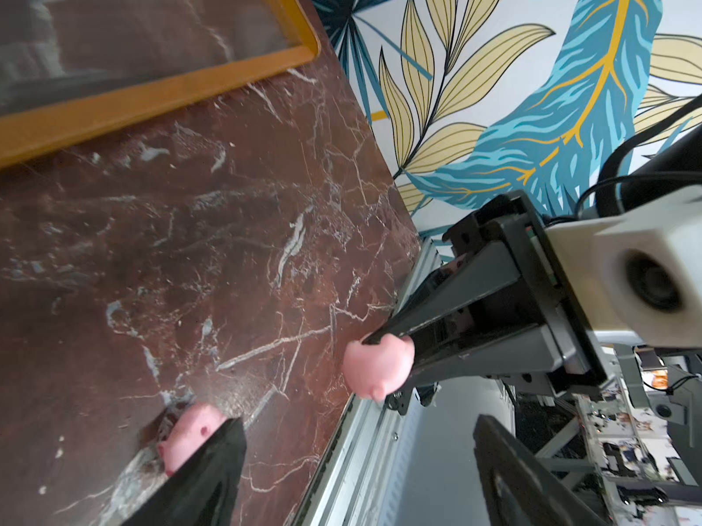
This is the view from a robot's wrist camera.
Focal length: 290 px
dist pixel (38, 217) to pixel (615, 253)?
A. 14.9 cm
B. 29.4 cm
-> B
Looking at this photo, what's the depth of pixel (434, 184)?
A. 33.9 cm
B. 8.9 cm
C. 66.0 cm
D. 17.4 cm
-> C
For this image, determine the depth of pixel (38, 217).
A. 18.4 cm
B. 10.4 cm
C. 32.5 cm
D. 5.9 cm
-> A
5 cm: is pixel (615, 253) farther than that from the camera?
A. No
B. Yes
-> B
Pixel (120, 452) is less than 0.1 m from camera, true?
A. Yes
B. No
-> B
